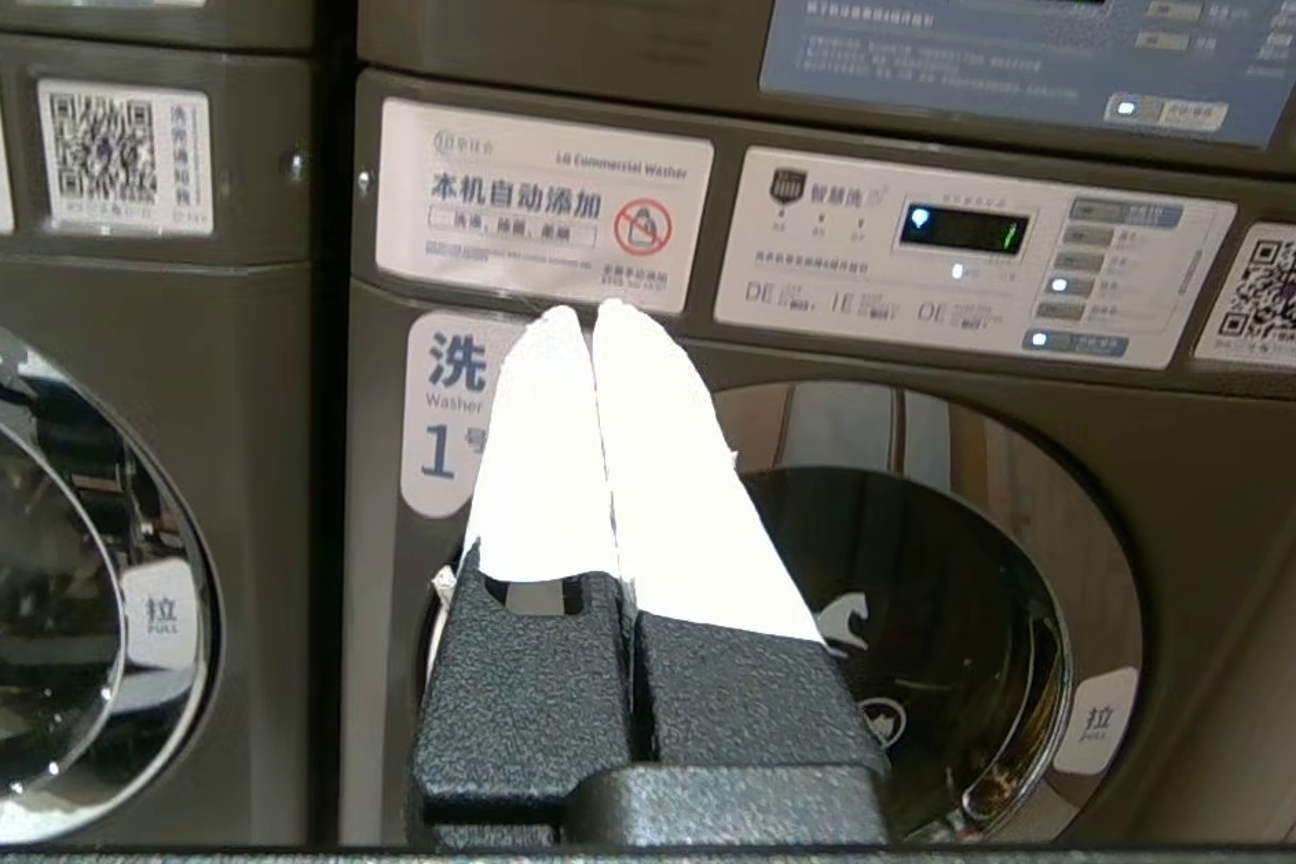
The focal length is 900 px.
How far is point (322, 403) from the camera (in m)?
0.653
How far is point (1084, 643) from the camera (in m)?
0.650
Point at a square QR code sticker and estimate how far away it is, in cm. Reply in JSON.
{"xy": [123, 136], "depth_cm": 53.5}
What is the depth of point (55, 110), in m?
0.526
